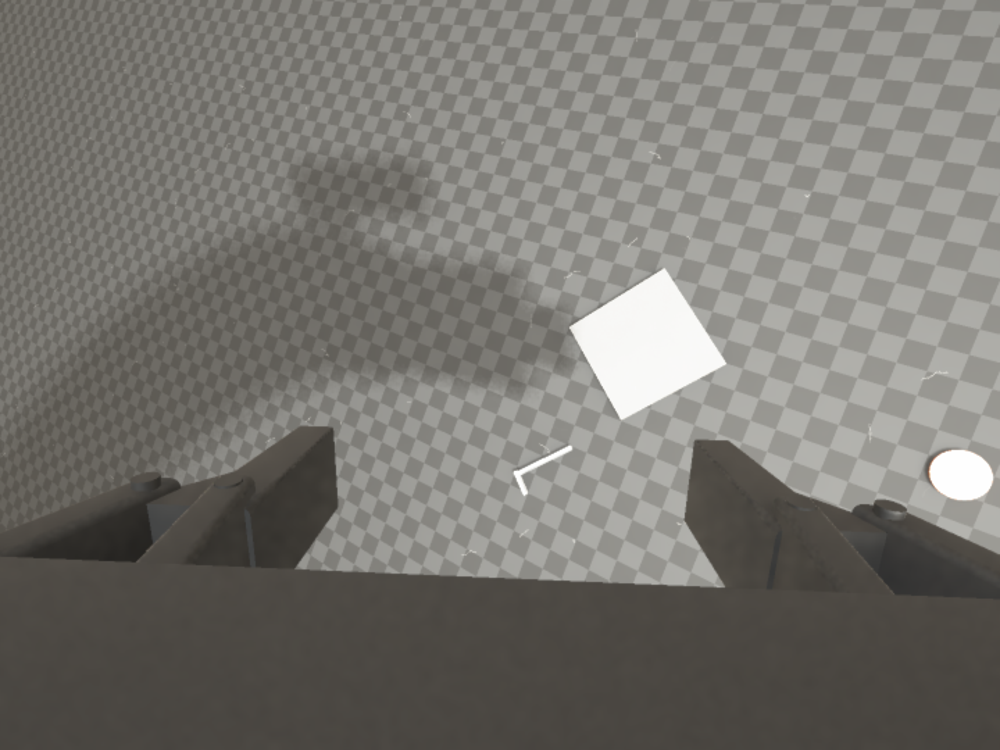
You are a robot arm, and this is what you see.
The tile at pixel x=646, y=345 — depth?
Options: 15.0 in | 10.1 in | 22.2 in | 33.0 in
Answer: 10.1 in
If the jaws kept going straight ahead, would they pass within 1 in of the hex key at pixel x=536, y=464?
Options: No | Yes
Answer: No
How far are the gripper fingertips from the coin at pixel x=960, y=474?
Options: 7.9 in | 12.9 in
Answer: 7.9 in
What horizontal-and-vertical displacement aligns the gripper with the tile at pixel x=646, y=345?
Options: right 2.7 in / up 0.3 in | left 2.7 in / up 0.3 in
Answer: right 2.7 in / up 0.3 in
how much do we shift the wrist sideways to center the fingers on the point at x=609, y=10
Options: right 2.0 in | left 2.0 in
Answer: right 2.0 in
